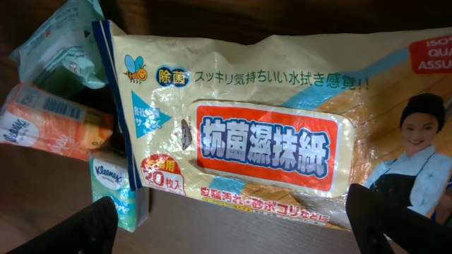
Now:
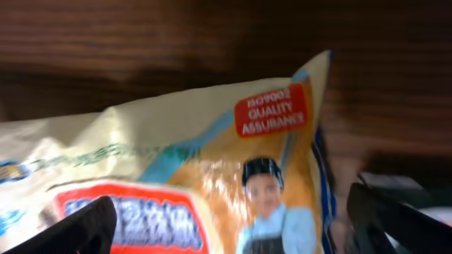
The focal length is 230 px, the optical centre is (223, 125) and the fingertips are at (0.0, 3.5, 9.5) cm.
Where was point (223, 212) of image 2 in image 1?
[367, 143]
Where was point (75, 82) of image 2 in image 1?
[222, 15]
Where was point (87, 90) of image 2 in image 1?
[231, 24]
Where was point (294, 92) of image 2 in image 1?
out of view
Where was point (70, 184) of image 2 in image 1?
[215, 100]
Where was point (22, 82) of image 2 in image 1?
[173, 10]
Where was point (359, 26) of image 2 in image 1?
out of view
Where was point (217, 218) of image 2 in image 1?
[358, 148]
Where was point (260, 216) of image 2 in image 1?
[404, 153]
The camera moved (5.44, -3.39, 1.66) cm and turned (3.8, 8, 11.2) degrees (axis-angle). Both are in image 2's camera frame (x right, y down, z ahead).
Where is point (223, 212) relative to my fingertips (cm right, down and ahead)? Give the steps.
In image 1: (367, 143)
Lens distortion: small
With the camera's turn undone = (367, 143) rotated by (-3.8, -8, -11.2) degrees = (328, 133)
Disparity in x = 328 - 223 = 105 px
Pixels from centre = 328 - 223 = 105 px
Depth = (focal length × move right - pixels from centre × move ahead) / disparity = (230 × 5.44 - 105 × 1.66) / 105 = (1251.2 - 174.3) / 105 = 1076.9 / 105 = 10.3 cm
Right of the camera = (x - centre x) × depth / focal length = (223 - 223) × 10.3 / 230 = 0.0 cm
Down from the camera = (y - centre y) × depth / focal length = (212 - 125) × 10.3 / 230 = 3.9 cm
Offset = (right, down, depth) - fingertips = (0.0, 3.9, 10.3) - (0.0, 3.5, 9.5) = (0.0, 0.4, 0.8) cm
Between the fingers? maybe
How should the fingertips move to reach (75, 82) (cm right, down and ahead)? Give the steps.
In image 1: (222, 15)
Lens distortion: small
With the camera's turn undone = (222, 15) rotated by (-3.8, -8, -11.2) degrees = (171, 37)
Disparity in x = 171 - 75 = 96 px
Pixels from centre = 171 - 223 = -52 px
Depth = (focal length × move right - pixels from centre × move ahead) / disparity = (230 × 5.44 - (-52) × 1.66) / 96 = (1251.2 - (-86.32)) / 96 = 1337.52 / 96 = 13.9 cm
Right of the camera ≈ -9.1 cm
Down from the camera ≈ -2.7 cm
Offset = (right, down, depth) - fingertips = (-9.1, -2.7, 13.9) - (0.0, 3.5, 9.5) = (-9.1, -6.2, 4.4) cm
Between the fingers? no
